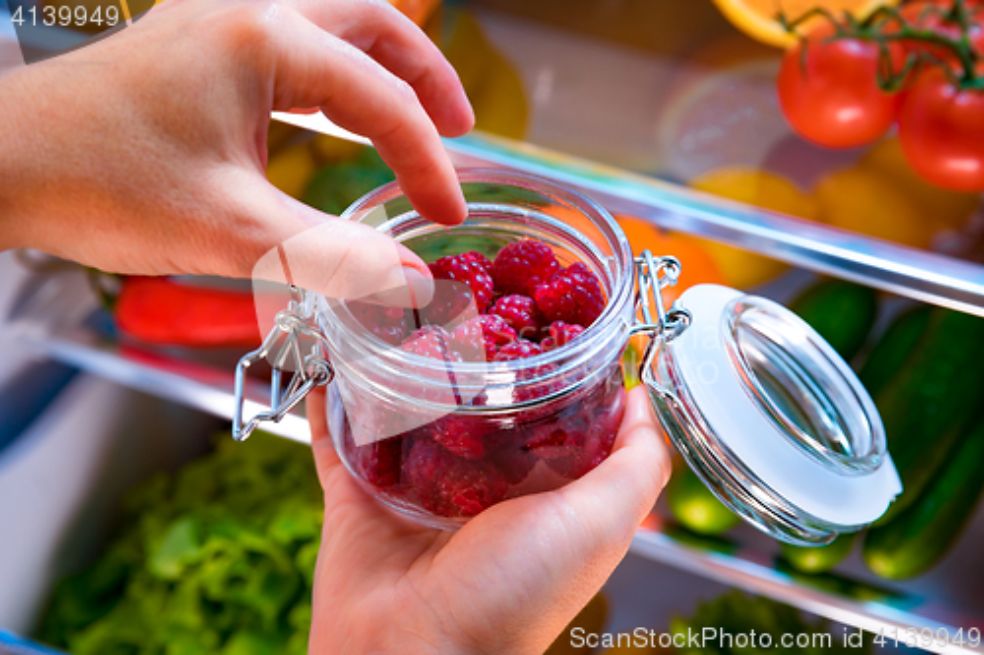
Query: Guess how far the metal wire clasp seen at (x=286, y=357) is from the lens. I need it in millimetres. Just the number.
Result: 291
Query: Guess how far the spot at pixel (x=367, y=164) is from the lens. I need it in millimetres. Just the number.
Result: 444
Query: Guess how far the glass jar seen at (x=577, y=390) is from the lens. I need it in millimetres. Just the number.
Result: 269
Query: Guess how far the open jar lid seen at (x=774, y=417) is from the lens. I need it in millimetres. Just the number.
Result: 277
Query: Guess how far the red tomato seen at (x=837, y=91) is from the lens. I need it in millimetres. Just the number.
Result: 435
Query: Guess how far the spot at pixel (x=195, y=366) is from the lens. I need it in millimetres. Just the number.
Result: 465
